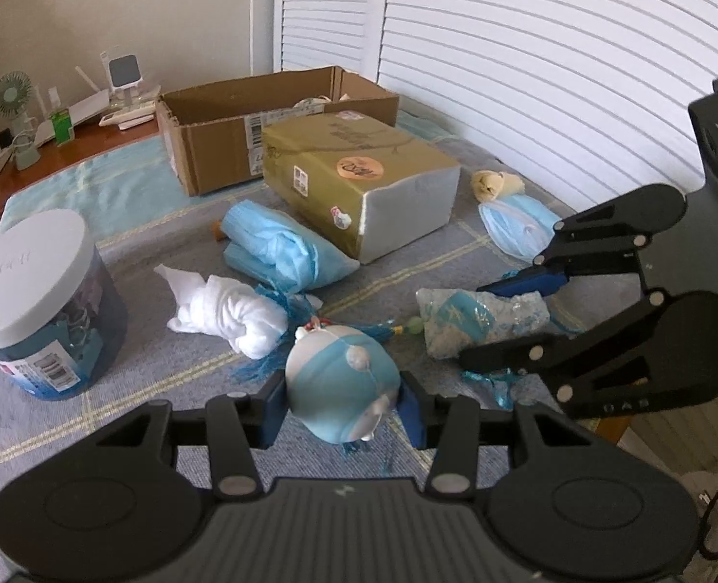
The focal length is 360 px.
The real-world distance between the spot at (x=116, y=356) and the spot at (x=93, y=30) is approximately 0.89m.
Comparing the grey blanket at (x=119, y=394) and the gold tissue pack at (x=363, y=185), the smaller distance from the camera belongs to the grey blanket.
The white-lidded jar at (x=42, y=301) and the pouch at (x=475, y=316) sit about 0.22m from each other.
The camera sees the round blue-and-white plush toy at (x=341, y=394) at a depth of 0.12m.
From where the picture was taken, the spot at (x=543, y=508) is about 0.05m away.
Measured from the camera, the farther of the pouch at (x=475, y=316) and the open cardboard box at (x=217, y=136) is the open cardboard box.
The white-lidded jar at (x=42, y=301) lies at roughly 0.12m from the camera.
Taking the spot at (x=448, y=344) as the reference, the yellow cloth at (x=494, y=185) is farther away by 0.10m.
